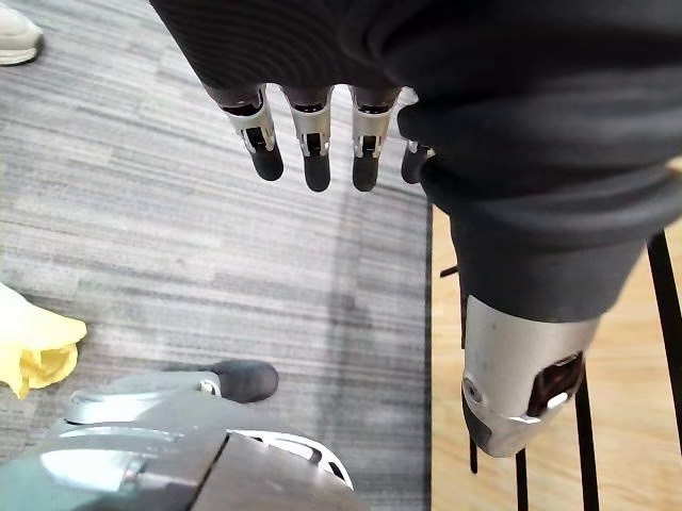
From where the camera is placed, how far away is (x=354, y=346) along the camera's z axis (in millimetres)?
658

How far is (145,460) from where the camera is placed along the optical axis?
156 mm

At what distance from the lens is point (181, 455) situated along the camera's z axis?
163mm

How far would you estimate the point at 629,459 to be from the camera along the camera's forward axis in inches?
12.46

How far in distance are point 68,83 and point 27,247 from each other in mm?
325

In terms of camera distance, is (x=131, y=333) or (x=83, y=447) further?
(x=131, y=333)

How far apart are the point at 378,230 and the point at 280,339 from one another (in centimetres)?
32.6

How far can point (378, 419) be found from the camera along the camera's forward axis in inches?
25.01

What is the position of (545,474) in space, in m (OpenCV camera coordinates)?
(0.235, 0.250, 0.388)

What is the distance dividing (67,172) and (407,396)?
0.753m

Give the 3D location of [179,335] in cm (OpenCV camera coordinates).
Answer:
(-29.0, 12.0, 55.4)

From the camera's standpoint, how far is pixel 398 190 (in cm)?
79.9

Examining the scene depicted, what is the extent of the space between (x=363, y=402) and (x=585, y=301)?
2.058 feet

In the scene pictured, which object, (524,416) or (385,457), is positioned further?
(385,457)

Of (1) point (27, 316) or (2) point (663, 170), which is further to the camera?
(1) point (27, 316)

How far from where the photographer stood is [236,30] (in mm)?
71

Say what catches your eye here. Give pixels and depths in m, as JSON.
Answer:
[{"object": "grey floor", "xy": [161, 234], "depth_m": 0.584}]

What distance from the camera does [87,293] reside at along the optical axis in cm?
52.4
